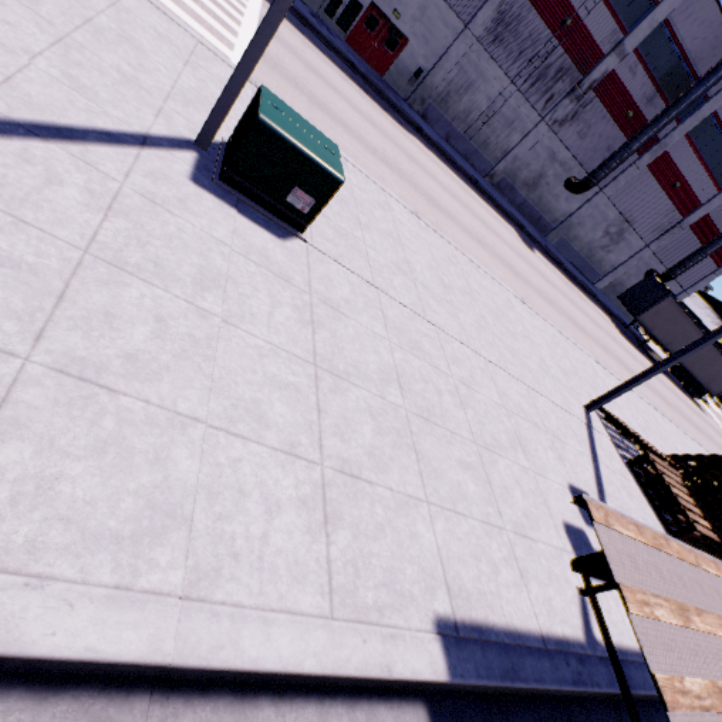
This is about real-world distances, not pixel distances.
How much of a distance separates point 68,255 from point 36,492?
200 centimetres

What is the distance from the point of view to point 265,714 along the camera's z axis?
107 inches

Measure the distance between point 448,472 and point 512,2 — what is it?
100 ft

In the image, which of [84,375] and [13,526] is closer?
[13,526]

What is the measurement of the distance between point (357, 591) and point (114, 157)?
4856 millimetres

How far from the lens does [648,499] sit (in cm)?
1074

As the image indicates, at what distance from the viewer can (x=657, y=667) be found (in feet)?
10.3

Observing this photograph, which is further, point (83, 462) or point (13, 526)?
point (83, 462)

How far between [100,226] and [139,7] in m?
6.45

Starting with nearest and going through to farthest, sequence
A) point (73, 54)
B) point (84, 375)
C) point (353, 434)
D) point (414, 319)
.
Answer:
point (84, 375), point (353, 434), point (73, 54), point (414, 319)

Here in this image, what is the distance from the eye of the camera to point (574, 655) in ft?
16.2

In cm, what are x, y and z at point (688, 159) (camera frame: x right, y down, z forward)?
(2375, -1461, 3436)

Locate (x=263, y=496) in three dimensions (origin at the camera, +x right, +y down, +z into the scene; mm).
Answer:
(-752, 1041, 3438)

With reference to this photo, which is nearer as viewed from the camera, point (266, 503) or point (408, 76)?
point (266, 503)

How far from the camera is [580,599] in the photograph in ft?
19.1

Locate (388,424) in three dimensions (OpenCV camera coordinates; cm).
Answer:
(31, 73, 524)

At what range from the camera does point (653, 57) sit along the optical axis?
2924cm

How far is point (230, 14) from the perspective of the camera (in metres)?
13.0

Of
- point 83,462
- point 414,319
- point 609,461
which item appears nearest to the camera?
point 83,462

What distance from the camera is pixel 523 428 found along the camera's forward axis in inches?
319

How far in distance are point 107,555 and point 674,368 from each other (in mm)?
50286

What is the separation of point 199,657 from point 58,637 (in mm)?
736

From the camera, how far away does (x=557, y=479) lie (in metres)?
7.73
